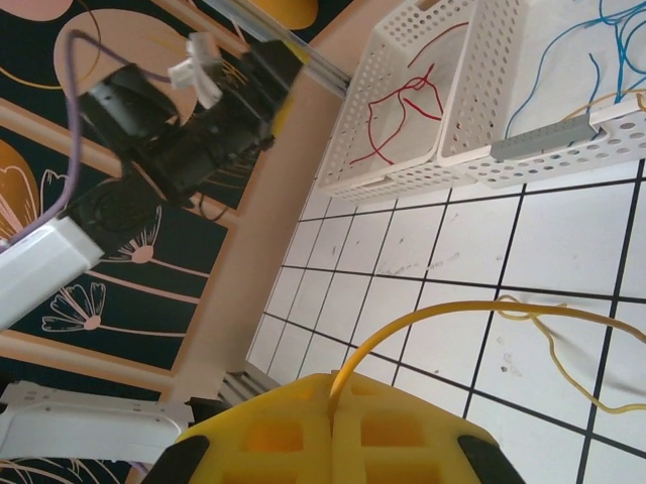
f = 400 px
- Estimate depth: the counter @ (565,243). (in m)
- I'd estimate 0.344 m.
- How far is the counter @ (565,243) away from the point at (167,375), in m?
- Around 0.720 m, point to point.
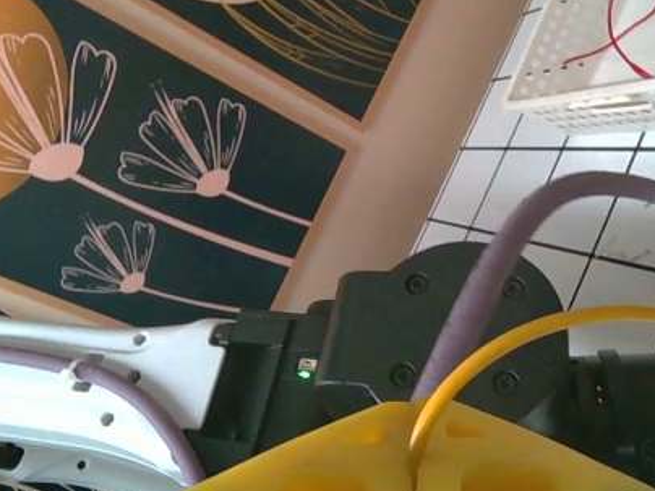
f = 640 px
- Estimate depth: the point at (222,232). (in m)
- I'd estimate 0.805 m.
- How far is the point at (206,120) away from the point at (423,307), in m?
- Around 0.644 m, point to point.
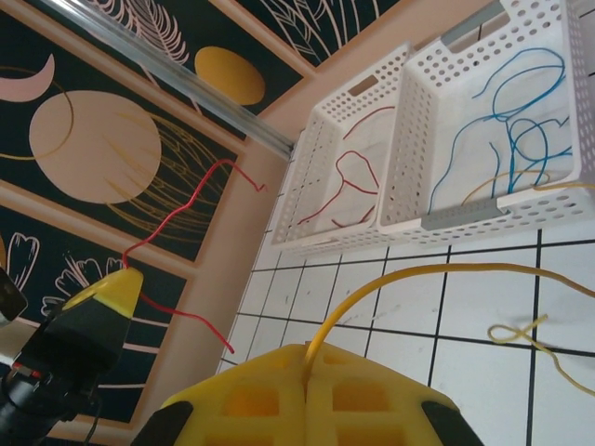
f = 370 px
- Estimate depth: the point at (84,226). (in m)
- I'd estimate 0.738 m.
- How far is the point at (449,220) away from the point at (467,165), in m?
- Around 0.150 m, point to point.
